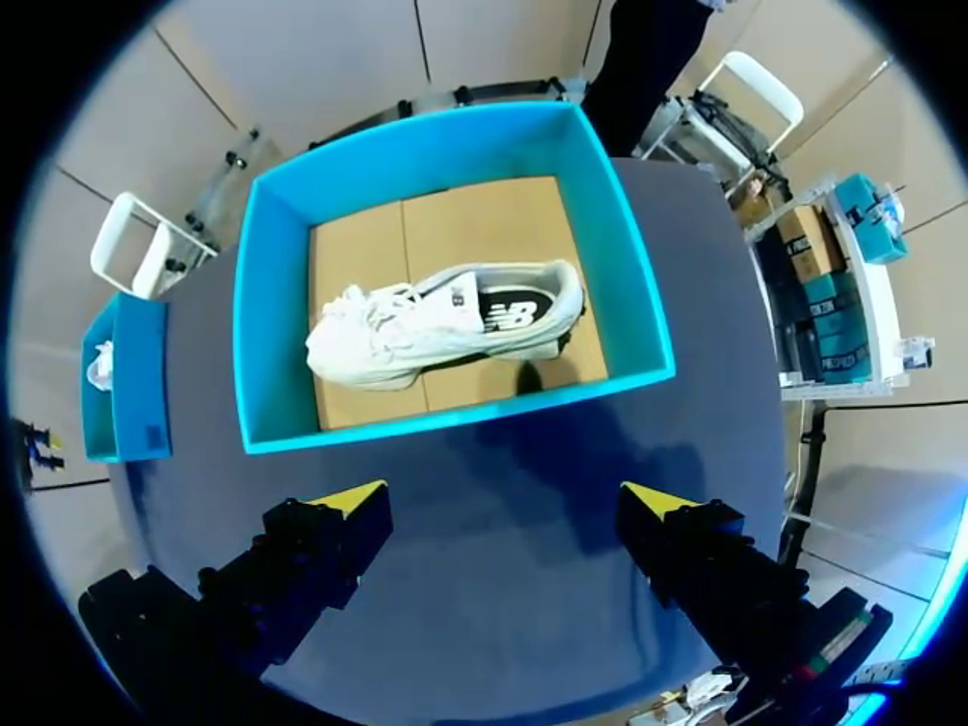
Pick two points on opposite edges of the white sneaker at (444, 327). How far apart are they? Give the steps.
Real size ≈ 7.5 cm
Edge pixels: (435, 275), (451, 360)
Apparent size = √((451 − 435)² + (360 − 275)²) = 86 px
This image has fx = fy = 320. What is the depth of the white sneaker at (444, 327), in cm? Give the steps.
Depth = focal length × real size ÷ apparent size = 320 × 7.5 ÷ 86 = 27.9 cm
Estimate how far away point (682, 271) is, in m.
0.379
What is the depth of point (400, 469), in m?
0.348
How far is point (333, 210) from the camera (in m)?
0.342
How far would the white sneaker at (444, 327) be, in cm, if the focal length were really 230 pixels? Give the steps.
Depth = focal length × real size ÷ apparent size = 230 × 7.5 ÷ 86 = 20.1 cm
